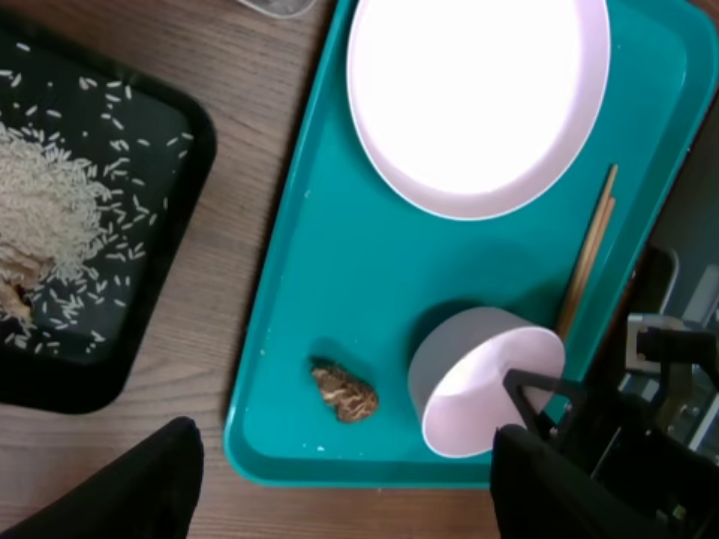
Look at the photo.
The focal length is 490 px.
> Suppose a fan blew on the round white plate at (478, 72) from the side that faces away from the centre of the picture. Which way would it get pushed, right or left?
Left.
> To keep a napkin apart from the black tray at (66, 381), which side of the photo, right or left, should it be placed on?
Right.
